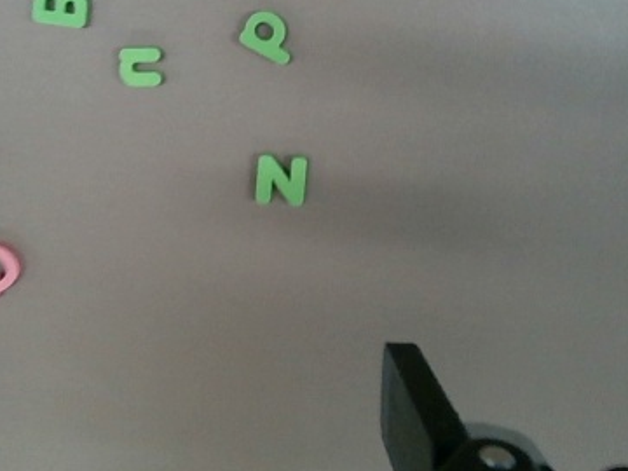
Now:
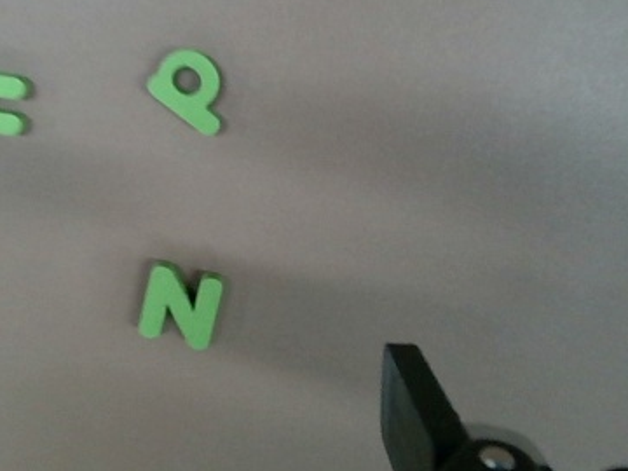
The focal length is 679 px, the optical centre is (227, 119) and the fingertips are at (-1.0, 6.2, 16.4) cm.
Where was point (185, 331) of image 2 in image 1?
[286, 195]
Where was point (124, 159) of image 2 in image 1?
[230, 89]
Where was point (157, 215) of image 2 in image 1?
[257, 123]
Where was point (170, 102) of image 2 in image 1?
[255, 47]
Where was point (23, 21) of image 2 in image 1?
[151, 10]
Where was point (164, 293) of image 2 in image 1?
[269, 173]
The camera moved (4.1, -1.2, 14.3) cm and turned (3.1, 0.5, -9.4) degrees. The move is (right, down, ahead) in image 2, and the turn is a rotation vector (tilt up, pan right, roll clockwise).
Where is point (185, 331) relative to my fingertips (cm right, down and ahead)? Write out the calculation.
Same point in image 1: (286, 195)
Lens distortion: small
Without the rotation = (286, 195) rotated by (-3.1, -0.5, 9.4) degrees = (264, 240)
Shift in y = 240 - 331 = -91 px
Pixels from centre = 240 - 119 = 121 px
Depth = (focal length × move down - pixels from centre × move ahead) / shift = (679 × (-1.2) - 121 × 14.3) / (-91) = (-814.8 - 1730.3) / (-91) = -2545.1 / (-91) = 28.0 cm
Right of the camera = (x - centre x) × depth / focal length = (185 - 227) × 28.0 / 679 = -1.7 cm
Down from the camera = (y - centre y) × depth / focal length = (331 - 119) × 28.0 / 679 = 8.7 cm
From the fingertips = (right, down, depth) - fingertips = (-1.7, 8.7, 28.0) - (-1.0, 6.2, 16.4) = (-0.7, 2.5, 11.6) cm
Between the fingers? no
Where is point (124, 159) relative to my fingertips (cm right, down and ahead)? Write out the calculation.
Same point in image 1: (230, 89)
Lens distortion: small
Without the rotation = (230, 89) rotated by (-3.1, -0.5, 9.4) degrees = (226, 126)
Shift in x = 226 - 124 = 102 px
Pixels from centre = 226 - 227 = -1 px
Depth = (focal length × move right - pixels from centre × move ahead) / shift = (679 × 4.1 - (-1) × 14.3) / 102 = (2783.9 - (-14.3)) / 102 = 2798.2 / 102 = 27.4 cm
Right of the camera = (x - centre x) × depth / focal length = (124 - 227) × 27.4 / 679 = -4.2 cm
Down from the camera = (y - centre y) × depth / focal length = (159 - 119) × 27.4 / 679 = 1.6 cm
From the fingertips = (right, down, depth) - fingertips = (-4.2, 1.6, 27.4) - (-1.0, 6.2, 16.4) = (-3.2, -4.6, 11.0) cm
Between the fingers? no
